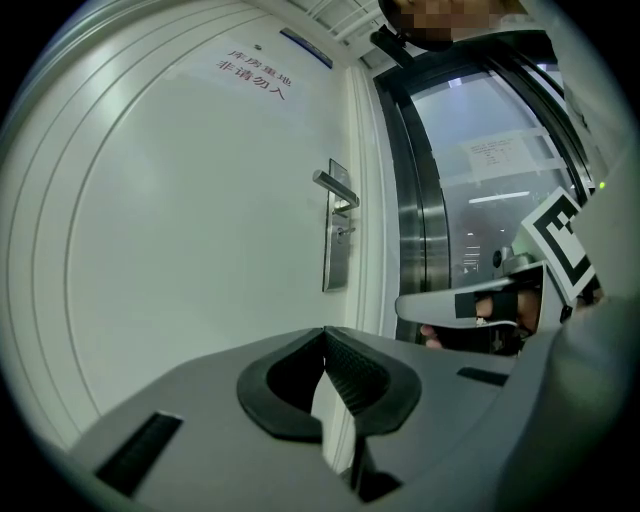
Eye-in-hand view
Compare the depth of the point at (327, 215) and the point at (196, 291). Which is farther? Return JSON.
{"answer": "point at (327, 215)"}
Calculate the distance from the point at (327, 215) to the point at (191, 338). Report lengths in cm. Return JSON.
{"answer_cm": 33.2}
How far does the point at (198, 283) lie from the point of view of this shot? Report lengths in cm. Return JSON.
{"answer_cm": 16.8}
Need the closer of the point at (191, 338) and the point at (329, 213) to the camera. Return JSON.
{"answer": "point at (191, 338)"}
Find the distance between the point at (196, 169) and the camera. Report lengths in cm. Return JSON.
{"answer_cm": 16.5}
